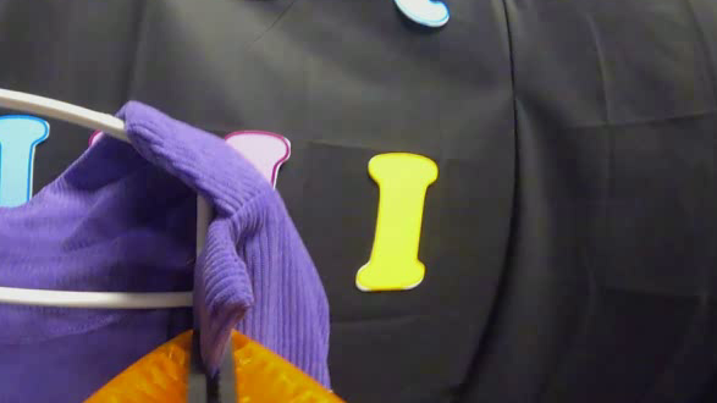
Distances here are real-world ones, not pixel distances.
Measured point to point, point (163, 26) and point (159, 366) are 69.0 centimeters apart.
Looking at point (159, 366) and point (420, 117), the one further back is point (420, 117).
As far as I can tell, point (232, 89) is 63.1 centimeters from the camera.
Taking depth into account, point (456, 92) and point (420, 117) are 13.6 centimeters apart.
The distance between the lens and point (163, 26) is 57.3 centimeters.
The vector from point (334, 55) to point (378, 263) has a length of 46.2 centimeters.
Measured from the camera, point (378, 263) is 76.3 centimeters away.
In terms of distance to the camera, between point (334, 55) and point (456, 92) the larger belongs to point (456, 92).
